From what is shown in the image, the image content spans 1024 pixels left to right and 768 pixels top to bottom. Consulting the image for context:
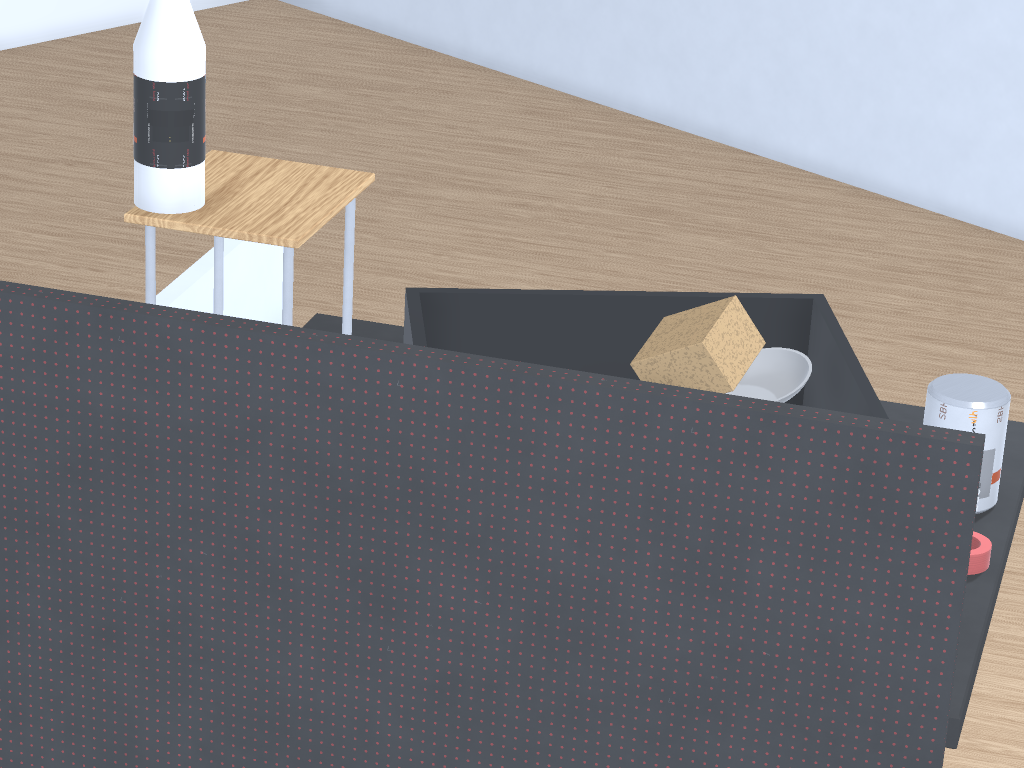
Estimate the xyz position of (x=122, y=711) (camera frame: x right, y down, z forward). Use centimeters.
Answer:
(-28.0, 23.5, 193.5)

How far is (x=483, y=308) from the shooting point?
8.327ft

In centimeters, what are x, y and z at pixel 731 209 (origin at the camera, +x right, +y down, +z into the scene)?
(42.8, -34.0, 525.4)

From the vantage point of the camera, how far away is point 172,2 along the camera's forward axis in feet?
7.257

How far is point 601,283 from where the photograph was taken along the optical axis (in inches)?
190.71

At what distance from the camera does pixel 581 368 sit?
8.435ft

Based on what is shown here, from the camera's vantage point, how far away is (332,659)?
1.869 meters

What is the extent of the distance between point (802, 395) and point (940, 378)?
20.9 centimetres

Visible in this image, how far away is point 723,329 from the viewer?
237.6 cm

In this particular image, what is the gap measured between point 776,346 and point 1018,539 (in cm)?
148.4

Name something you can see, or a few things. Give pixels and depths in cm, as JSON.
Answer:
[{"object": "box", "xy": [701, 348], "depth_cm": 235.4}]

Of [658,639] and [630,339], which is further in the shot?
[630,339]

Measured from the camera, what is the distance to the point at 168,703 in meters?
1.921

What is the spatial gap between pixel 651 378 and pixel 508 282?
2432 mm

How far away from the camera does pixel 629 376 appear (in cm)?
257.9

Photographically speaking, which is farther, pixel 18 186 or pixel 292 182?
pixel 18 186

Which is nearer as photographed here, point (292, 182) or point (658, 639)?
point (658, 639)

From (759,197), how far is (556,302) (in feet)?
9.310
